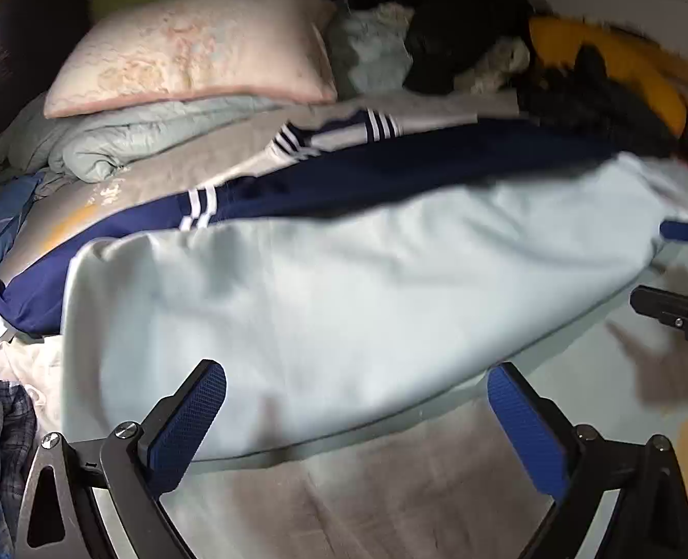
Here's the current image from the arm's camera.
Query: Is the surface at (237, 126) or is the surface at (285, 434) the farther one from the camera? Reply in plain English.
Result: For the surface at (237, 126) versus the surface at (285, 434), the deeper object is the surface at (237, 126).
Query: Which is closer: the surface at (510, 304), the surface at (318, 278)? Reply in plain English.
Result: Of the surface at (318, 278) and the surface at (510, 304), the one nearer the lens is the surface at (510, 304).
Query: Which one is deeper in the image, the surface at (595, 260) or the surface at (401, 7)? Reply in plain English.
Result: When the surface at (401, 7) and the surface at (595, 260) are compared by camera distance, the farther is the surface at (401, 7).
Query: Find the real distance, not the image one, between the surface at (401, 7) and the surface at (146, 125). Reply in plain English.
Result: Going straight from the surface at (401, 7) to the surface at (146, 125) covers 677 millimetres.
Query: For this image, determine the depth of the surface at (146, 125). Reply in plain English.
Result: The surface at (146, 125) sits 487 millimetres from the camera.
